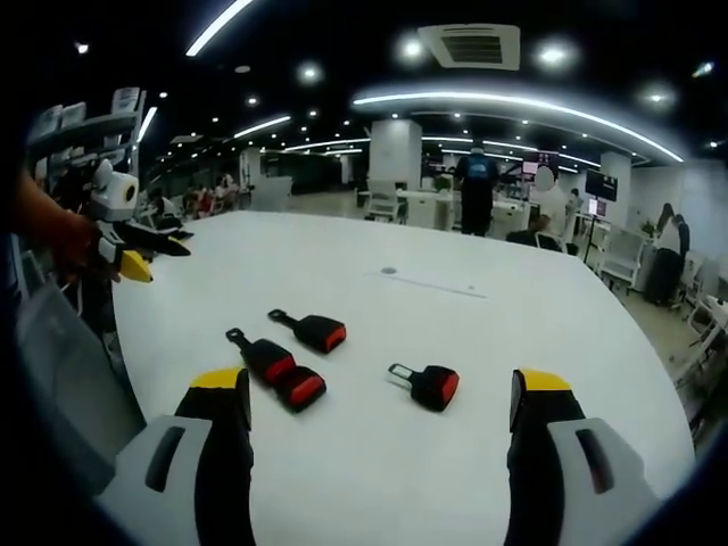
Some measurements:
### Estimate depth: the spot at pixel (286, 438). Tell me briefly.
The depth is 7.5 inches.

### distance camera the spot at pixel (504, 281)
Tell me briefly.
Around 22.6 inches.

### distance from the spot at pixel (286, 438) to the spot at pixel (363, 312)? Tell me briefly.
Somewhere around 10.8 inches.

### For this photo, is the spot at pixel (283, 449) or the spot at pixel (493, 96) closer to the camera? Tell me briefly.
That's the spot at pixel (283, 449).

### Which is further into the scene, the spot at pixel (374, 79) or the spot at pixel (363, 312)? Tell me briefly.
The spot at pixel (374, 79), it's more distant.

